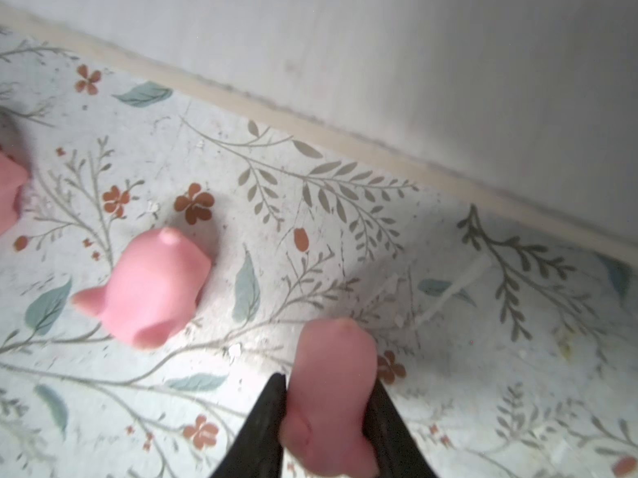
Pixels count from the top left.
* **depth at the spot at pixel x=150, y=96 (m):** 0.117
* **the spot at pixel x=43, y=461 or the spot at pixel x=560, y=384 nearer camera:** spot at pixel x=560, y=384
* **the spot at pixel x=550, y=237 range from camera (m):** 0.106
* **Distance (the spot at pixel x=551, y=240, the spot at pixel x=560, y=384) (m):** 0.055
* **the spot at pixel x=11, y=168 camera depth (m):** 0.116
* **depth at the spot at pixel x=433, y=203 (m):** 0.110
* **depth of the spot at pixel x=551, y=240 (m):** 0.106
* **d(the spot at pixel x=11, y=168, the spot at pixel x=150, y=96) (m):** 0.063
